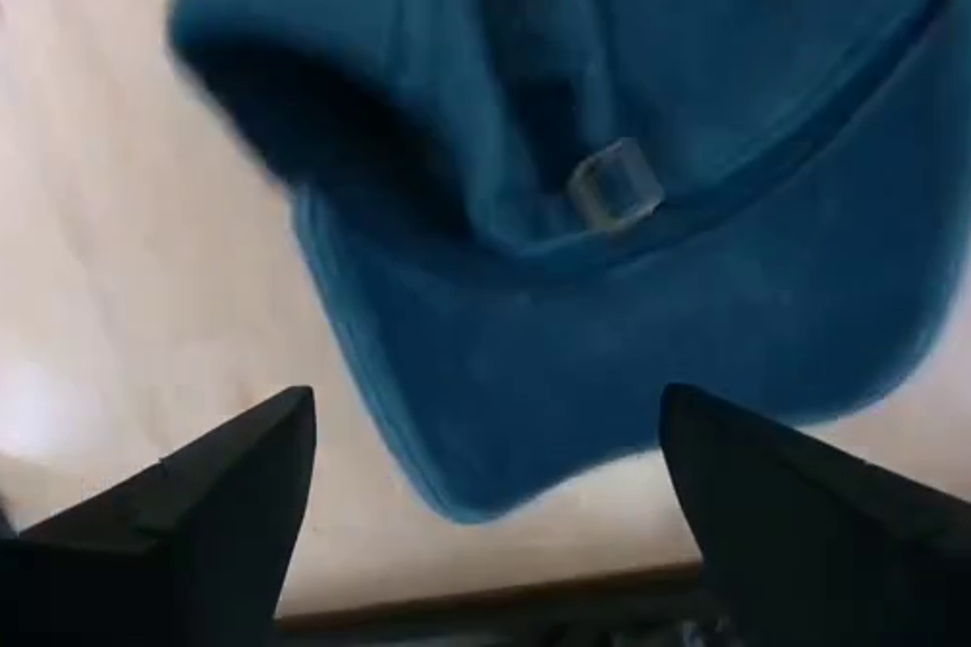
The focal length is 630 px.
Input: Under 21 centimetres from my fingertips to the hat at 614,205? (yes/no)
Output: Yes
